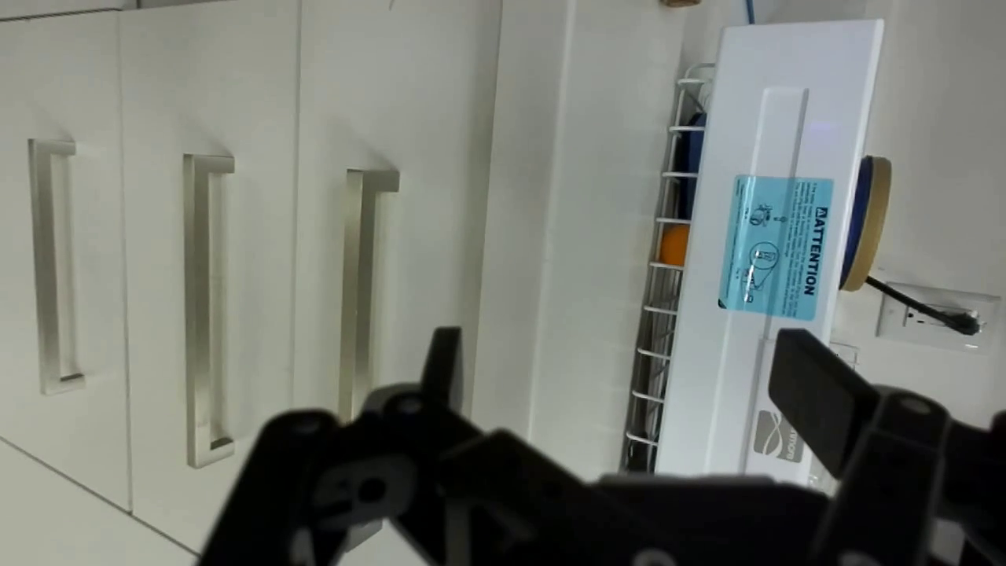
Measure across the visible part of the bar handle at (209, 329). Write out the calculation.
Real size ≈ 23.4 cm
Opposite edges: (209, 156), (209, 464)
Apparent size = 464 − 156 = 308 px
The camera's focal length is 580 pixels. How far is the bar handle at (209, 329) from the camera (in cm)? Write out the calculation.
Distance from the camera = focal length × real size / apparent size = 580 × 23.4 / 308 = 44.1 cm
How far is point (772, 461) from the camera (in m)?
0.402
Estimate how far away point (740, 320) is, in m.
0.409
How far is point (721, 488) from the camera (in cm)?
9.5
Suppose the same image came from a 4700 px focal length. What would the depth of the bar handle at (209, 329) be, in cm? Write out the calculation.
Distance from the camera = focal length × real size / apparent size = 4700 × 23.4 / 308 = 357.1 cm
